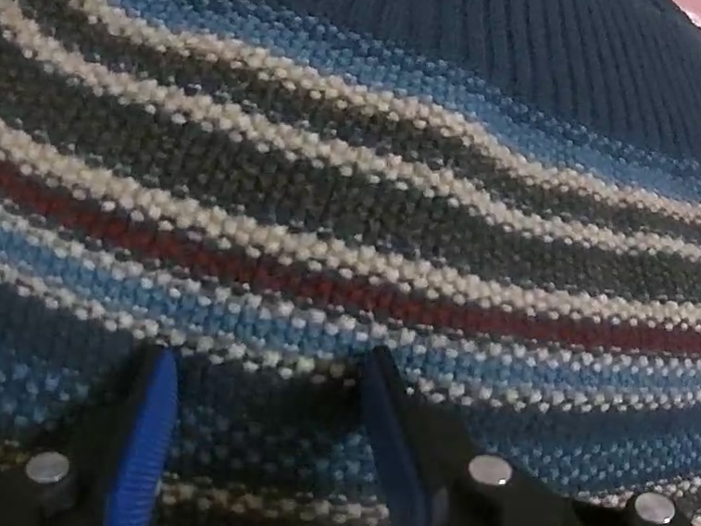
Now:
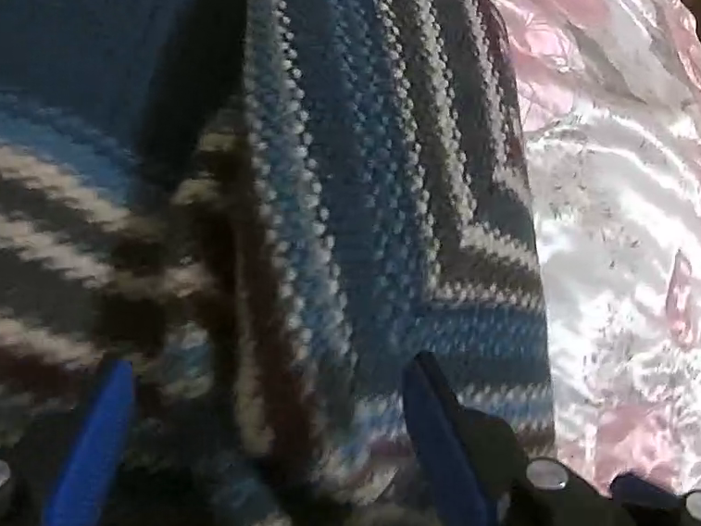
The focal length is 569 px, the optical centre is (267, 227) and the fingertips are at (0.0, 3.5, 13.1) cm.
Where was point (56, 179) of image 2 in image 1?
[465, 126]
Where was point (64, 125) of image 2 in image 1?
[455, 76]
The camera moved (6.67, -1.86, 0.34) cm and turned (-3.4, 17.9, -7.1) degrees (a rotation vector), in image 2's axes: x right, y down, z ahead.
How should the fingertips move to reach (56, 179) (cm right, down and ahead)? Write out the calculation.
Match in image 1: (465, 126)
Lens distortion: too large to triangulate
Estimated depth ~ 14.7 cm
Right of the camera ~ -5.8 cm
Down from the camera ~ -1.3 cm
Offset = (right, down, depth) - fingertips = (-5.8, -1.3, 14.7) - (0.0, 3.5, 13.1) = (-5.8, -4.8, 1.6) cm
Between the fingers? no
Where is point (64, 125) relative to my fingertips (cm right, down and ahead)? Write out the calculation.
Match in image 1: (455, 76)
Lens distortion: too large to triangulate
Estimated depth ~ 15.1 cm
Right of the camera ~ -5.7 cm
Down from the camera ~ -2.9 cm
Offset = (right, down, depth) - fingertips = (-5.7, -2.9, 15.1) - (0.0, 3.5, 13.1) = (-5.7, -6.4, 2.0) cm
Between the fingers? no
